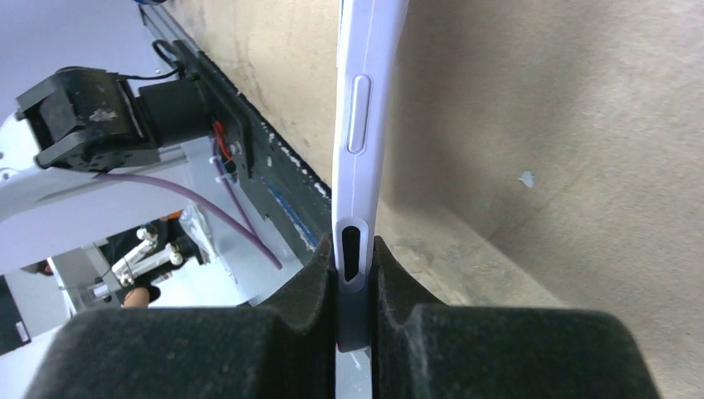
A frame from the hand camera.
The segment joining the lavender case at (359, 125) and pixel (472, 198) has a length of 3.0 in.
Between pixel (437, 198) and the lavender case at (359, 125), the one that lies farther from the camera is pixel (437, 198).
In this image, the depth of pixel (286, 62) is roughly 9.0 in.
From the lens, pixel (335, 244) is about 3.9 in away.
Measured from the camera, pixel (472, 198) is 5.6 in away.
Pixel (335, 244) and pixel (286, 62) sit about 6.7 in from each other.
